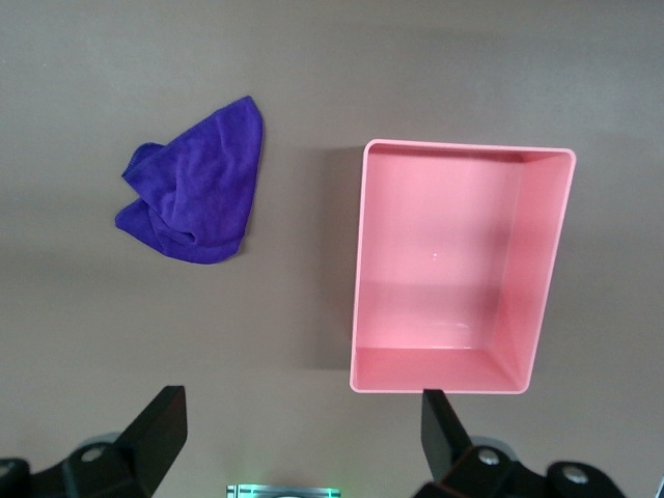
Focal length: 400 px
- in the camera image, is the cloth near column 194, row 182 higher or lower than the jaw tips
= Higher.
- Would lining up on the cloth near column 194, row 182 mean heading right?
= No.
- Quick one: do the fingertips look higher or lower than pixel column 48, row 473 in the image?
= Higher.
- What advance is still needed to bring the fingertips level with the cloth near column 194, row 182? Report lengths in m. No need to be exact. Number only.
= 0.37
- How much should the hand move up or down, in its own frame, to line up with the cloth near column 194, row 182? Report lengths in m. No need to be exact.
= 0.11 up
